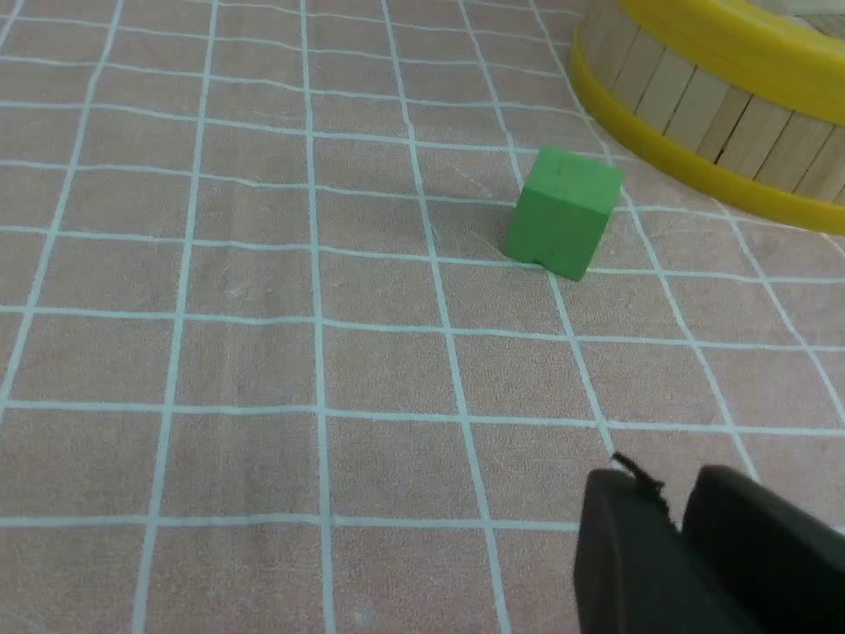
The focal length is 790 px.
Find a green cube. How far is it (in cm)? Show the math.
Position in the image: (561, 213)
Opposite edges: (543, 266), (583, 157)
Apparent span = √((583 − 543)² + (266 − 157)²) = 116 px
Actual span ≈ 4.8 cm
Depth = focal length × actual span / apparent span = 790 × 4.8 / 116 = 32.7 cm
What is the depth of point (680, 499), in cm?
25.7
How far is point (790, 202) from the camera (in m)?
0.371
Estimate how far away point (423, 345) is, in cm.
28.7
